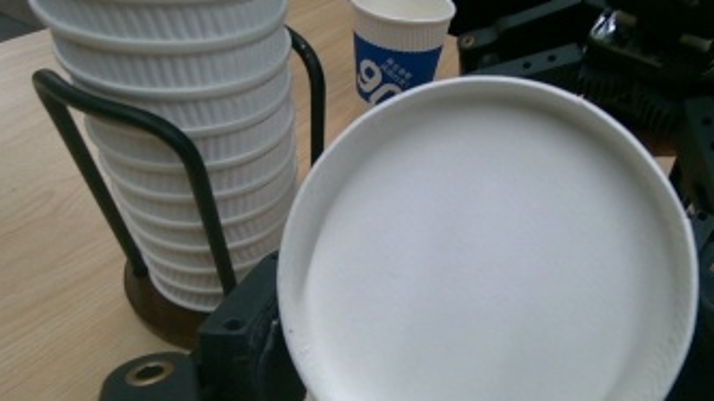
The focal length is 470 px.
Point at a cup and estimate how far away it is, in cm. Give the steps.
Position in the image: (414, 33)
Opposite edges: (354, 48), (440, 48)
Span in pixels = 440 − 354 = 86 px
Physical span ≈ 6.5 cm
Distance = focal length × physical span ÷ span in pixels = 470 × 6.5 ÷ 86 = 35.5 cm
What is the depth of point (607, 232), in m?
0.075
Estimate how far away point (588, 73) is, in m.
0.175
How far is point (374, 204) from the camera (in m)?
0.078
